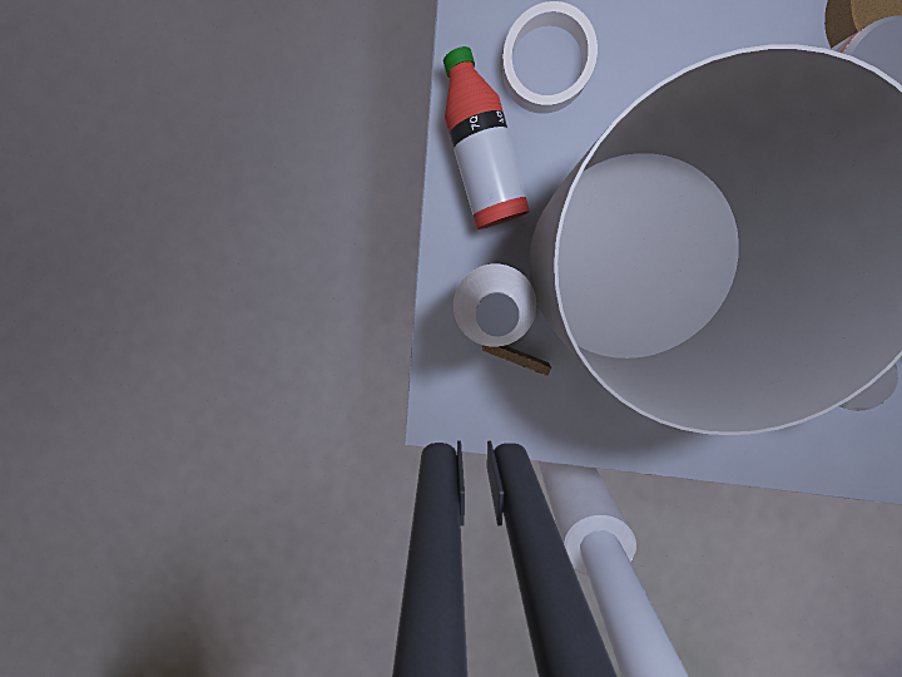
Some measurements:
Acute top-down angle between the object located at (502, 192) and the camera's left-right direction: 73°
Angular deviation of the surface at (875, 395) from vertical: 89°
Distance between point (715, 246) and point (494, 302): 32.4 centimeters
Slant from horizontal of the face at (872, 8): 0°
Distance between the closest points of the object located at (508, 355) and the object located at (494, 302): 1.8 centimeters
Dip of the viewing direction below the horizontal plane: 79°
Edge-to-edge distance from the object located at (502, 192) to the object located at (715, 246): 1.3 centimeters
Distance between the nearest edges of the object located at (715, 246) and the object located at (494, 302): 0.8 centimeters
